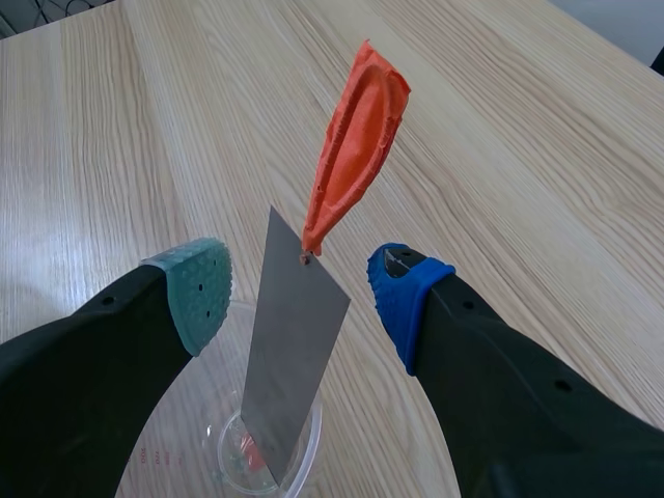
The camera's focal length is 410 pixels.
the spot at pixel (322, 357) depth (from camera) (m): 0.129
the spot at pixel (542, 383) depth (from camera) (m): 0.071
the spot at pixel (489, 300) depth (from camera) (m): 0.253
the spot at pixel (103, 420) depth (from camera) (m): 0.084
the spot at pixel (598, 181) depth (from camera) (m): 0.288
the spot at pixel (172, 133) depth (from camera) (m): 0.377
